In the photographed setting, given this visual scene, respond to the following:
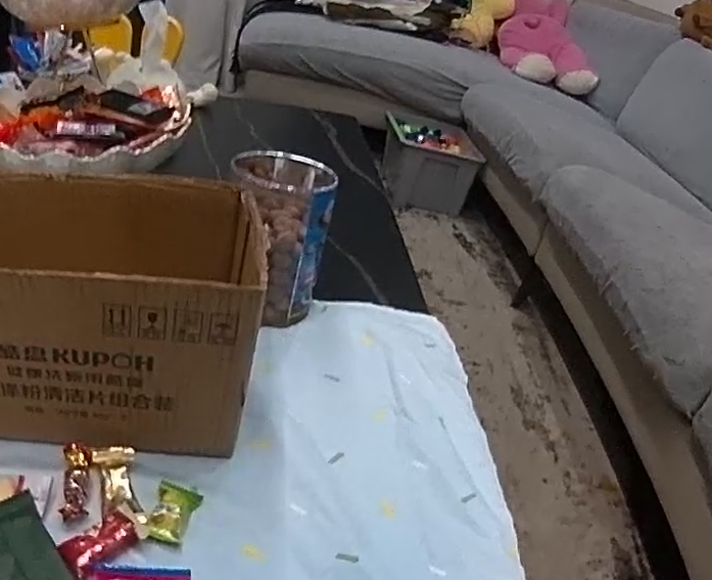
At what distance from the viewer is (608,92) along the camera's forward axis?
85.29 inches

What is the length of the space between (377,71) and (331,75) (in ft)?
0.487

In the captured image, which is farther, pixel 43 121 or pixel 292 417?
pixel 43 121

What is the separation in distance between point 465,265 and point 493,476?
124.9 centimetres

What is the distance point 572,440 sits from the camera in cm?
121.5

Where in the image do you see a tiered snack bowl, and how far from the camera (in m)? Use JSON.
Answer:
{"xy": [75, 112], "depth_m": 0.633}

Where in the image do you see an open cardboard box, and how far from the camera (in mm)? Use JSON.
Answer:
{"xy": [80, 316], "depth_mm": 345}

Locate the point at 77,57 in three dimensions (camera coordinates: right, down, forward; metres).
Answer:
(-0.466, -0.436, 0.999)

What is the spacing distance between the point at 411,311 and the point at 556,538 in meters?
0.570

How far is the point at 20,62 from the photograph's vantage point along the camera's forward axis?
95.1 cm

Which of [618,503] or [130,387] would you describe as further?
[618,503]

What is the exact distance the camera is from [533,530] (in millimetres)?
987

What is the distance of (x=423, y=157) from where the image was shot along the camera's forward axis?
1.854 metres

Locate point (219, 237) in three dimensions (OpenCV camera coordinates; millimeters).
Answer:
(-107, -42, 494)

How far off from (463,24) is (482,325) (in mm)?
1499

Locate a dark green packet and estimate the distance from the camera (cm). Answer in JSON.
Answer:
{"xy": [18, 551], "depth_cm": 31.2}

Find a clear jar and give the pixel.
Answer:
(287,239)

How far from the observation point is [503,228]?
6.417 feet

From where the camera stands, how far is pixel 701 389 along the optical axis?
86.5 cm

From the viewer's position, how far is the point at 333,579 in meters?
0.374

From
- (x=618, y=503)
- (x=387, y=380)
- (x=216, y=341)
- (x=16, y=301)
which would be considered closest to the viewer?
(x=16, y=301)
